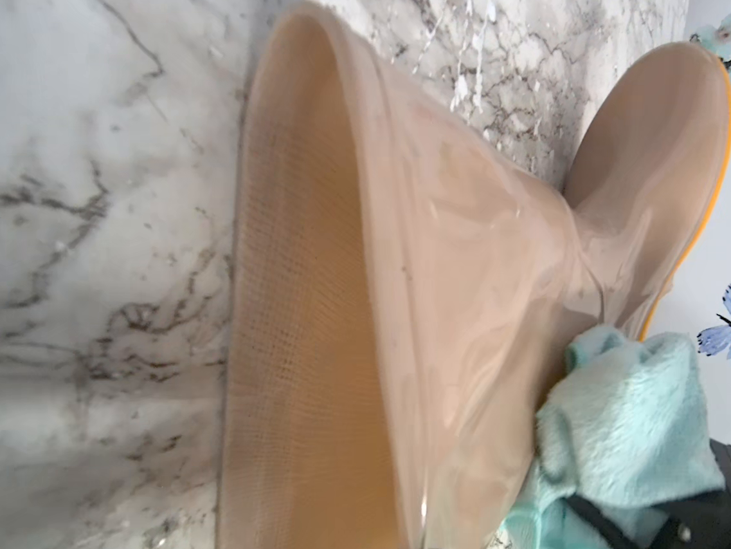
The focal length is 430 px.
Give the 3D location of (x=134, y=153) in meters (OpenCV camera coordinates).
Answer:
(-0.046, -0.022, 0.095)

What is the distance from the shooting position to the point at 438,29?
170 mm

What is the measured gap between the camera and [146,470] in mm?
99

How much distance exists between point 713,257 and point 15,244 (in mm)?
812

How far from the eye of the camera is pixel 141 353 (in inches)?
3.83

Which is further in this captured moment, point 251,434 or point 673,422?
point 673,422

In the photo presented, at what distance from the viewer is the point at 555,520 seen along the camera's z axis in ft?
0.695

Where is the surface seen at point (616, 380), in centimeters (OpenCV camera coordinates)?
(11.6, 4.6, 18.5)

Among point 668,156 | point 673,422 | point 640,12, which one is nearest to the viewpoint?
point 673,422

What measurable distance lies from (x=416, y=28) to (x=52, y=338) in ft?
0.460

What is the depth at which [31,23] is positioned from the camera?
82mm

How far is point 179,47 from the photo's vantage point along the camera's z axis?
0.100 m

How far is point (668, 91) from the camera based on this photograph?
22.6 cm

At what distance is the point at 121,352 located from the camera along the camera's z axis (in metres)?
0.094

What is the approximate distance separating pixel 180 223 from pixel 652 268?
245 millimetres

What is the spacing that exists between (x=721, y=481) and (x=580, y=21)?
10.47 inches

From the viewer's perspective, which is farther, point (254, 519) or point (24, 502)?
point (254, 519)

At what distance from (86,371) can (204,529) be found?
1.99 inches

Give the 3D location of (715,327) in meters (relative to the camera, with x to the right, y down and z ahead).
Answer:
(0.540, 0.077, 0.616)

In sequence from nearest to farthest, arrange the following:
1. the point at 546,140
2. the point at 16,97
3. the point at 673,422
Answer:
1. the point at 16,97
2. the point at 673,422
3. the point at 546,140

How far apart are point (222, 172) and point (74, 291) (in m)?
0.039

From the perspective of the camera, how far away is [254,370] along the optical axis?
0.115 m

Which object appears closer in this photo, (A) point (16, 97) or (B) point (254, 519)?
(A) point (16, 97)
